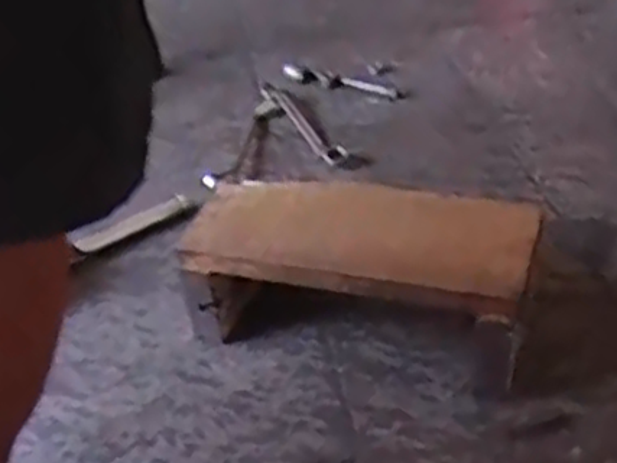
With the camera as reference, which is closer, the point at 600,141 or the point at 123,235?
the point at 123,235

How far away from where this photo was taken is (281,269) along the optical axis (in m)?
0.800

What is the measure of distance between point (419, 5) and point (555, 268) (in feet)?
2.150

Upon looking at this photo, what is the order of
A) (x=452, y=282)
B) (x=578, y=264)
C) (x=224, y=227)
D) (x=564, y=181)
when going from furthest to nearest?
(x=564, y=181), (x=578, y=264), (x=224, y=227), (x=452, y=282)

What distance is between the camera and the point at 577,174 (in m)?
1.074

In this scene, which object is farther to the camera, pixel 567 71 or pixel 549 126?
pixel 567 71

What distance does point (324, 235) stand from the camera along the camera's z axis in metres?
0.827

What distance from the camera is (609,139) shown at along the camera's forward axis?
3.637 ft

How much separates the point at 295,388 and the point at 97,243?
1.008 ft

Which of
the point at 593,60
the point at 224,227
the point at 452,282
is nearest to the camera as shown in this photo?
the point at 452,282

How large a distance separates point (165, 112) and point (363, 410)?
0.627 meters

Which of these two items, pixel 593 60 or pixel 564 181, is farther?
pixel 593 60

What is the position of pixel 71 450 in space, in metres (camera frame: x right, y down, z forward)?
(-0.199, 0.184, 0.770)

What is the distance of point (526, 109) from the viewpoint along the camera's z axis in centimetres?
118.1

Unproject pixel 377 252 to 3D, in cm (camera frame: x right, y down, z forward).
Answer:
(6.1, 1.9, 79.9)

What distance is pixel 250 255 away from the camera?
2.672 feet

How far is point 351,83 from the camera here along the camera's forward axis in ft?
4.304

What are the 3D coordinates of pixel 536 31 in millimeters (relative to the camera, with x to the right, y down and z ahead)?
(364, -319, 1437)

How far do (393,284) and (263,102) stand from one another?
572 millimetres

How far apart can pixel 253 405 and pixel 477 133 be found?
0.528 meters

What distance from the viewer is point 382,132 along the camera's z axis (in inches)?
46.28

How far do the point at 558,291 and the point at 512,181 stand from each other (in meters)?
0.232

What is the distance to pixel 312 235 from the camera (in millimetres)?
831
